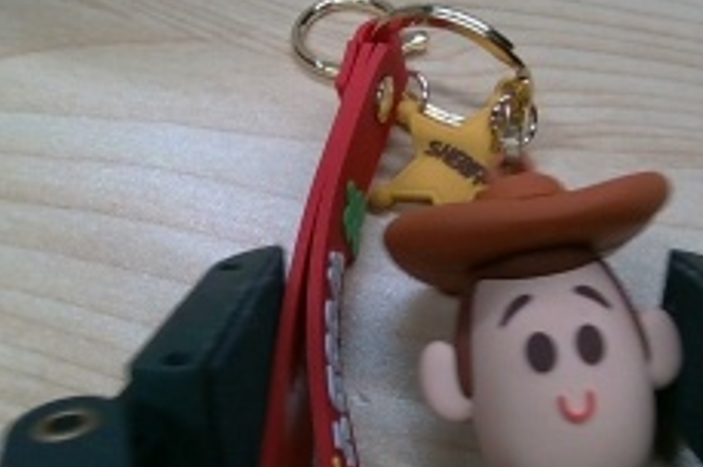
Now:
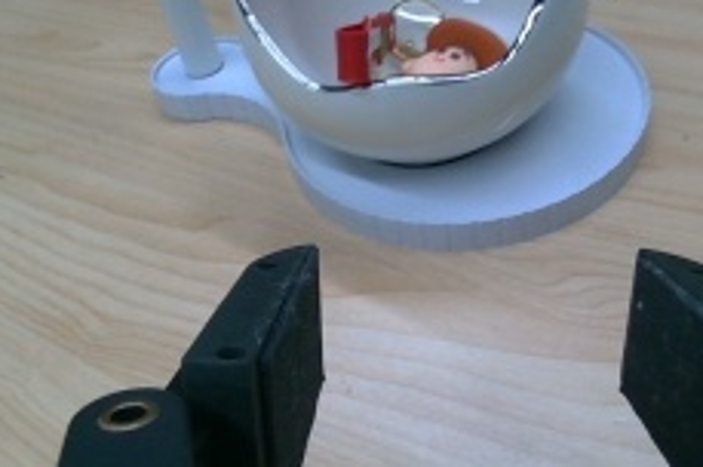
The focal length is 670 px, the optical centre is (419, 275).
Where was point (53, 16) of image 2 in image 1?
out of view
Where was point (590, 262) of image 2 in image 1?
out of view
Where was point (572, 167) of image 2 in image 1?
out of view
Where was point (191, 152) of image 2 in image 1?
out of view
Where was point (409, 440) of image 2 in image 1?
[109, 313]
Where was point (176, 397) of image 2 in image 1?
on the gripper
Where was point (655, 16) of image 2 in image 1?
out of view
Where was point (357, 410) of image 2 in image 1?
[9, 262]
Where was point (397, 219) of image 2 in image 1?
out of view
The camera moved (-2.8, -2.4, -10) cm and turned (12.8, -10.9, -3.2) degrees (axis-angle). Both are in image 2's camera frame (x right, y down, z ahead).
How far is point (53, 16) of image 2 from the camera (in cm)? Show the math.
In image 1: out of view, so can't triangulate
Depth ~ 44.8 cm
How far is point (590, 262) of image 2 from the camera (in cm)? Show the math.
In image 1: out of view, so can't triangulate
Depth ~ 25.5 cm
